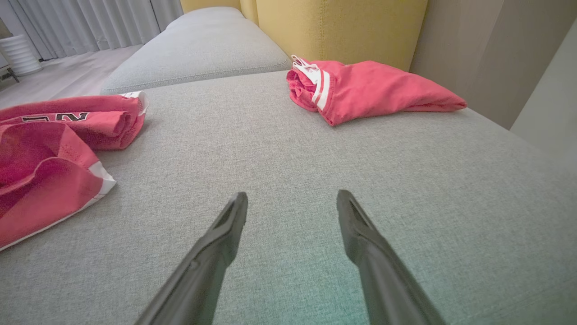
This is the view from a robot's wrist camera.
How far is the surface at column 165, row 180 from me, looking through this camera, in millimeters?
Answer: 195 millimeters
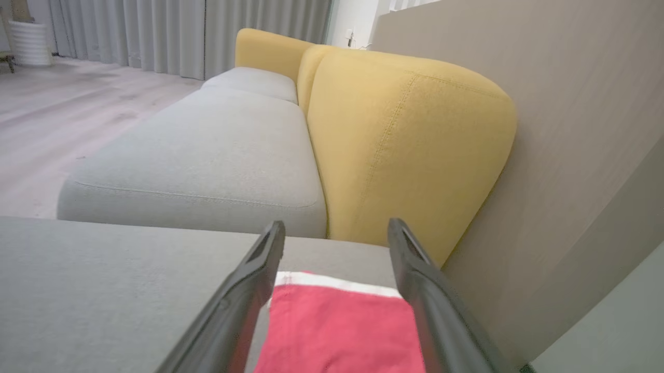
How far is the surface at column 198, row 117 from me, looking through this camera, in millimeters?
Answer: 825 millimeters
